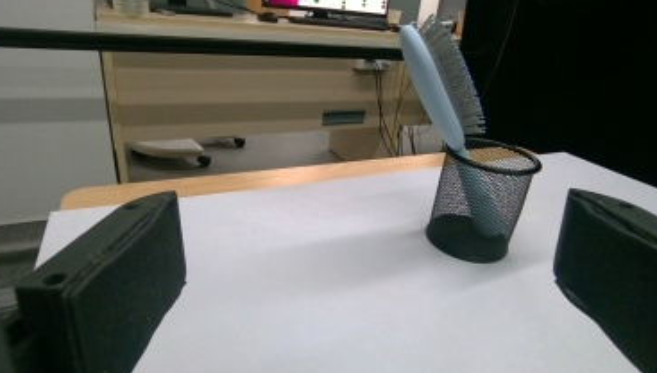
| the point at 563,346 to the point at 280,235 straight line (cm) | 25.1 |
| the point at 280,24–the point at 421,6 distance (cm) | 429.8 |
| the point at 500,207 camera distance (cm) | 35.0 |
